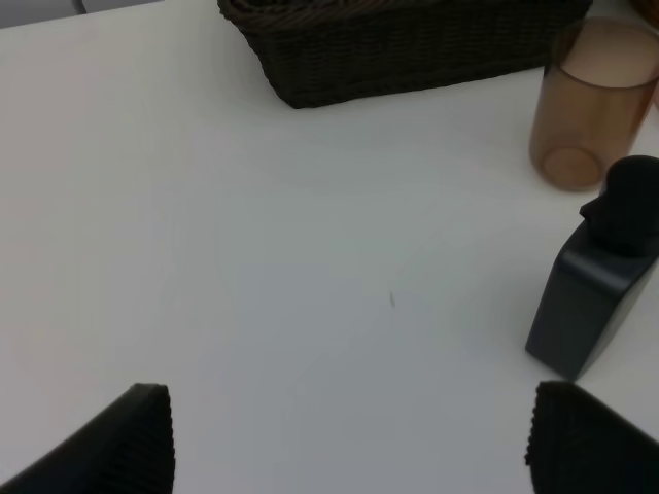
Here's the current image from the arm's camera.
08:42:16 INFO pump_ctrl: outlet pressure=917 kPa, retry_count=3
Input: Give me the depth of the pump bottle at (597, 298). (in centimetres) Reply in plain English.
Output: Approximately 28.4 centimetres.
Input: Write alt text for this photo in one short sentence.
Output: A dark woven basket, a translucent brown cup and a black boxy container sit on a white table.
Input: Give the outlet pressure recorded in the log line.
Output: 917 kPa
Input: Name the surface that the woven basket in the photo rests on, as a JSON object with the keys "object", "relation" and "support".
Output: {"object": "woven basket", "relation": "on", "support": "white table"}
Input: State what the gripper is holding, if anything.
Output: Nothing; it's empty
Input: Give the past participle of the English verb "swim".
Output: Swum
